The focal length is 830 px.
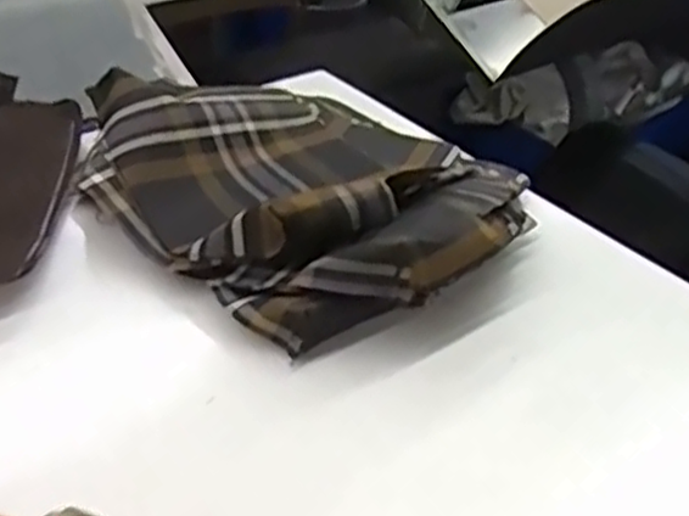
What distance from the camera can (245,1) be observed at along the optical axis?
0.965 metres

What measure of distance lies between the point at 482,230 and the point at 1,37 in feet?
1.973

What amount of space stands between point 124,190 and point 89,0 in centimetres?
44.9

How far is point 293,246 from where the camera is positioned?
0.452m

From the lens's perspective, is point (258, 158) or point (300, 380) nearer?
point (300, 380)

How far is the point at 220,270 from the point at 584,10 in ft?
2.163

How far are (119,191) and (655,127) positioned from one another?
100.7 centimetres

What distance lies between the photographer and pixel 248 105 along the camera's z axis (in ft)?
1.925

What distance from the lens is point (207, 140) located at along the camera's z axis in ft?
1.802

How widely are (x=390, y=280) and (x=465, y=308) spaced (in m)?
0.072

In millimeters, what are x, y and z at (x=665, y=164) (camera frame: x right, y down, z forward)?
(414, -120, 1095)

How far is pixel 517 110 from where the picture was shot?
136.5cm

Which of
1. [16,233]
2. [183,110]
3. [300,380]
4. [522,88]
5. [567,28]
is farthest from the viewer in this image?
[522,88]

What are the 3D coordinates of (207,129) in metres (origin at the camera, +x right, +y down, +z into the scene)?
(-0.091, -0.086, 0.553)

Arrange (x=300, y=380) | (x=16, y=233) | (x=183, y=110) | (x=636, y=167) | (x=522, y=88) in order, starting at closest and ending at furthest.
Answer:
(x=300, y=380) → (x=16, y=233) → (x=183, y=110) → (x=636, y=167) → (x=522, y=88)

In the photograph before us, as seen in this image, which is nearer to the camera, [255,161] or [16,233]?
[16,233]

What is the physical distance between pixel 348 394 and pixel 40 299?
184 millimetres

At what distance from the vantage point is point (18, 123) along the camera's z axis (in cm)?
59.5

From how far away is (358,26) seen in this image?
223.8 cm

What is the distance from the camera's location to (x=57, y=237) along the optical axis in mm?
503

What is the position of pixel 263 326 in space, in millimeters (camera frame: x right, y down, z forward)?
(-43, 36, 436)

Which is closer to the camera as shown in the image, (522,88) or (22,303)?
(22,303)

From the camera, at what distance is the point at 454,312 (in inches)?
18.77
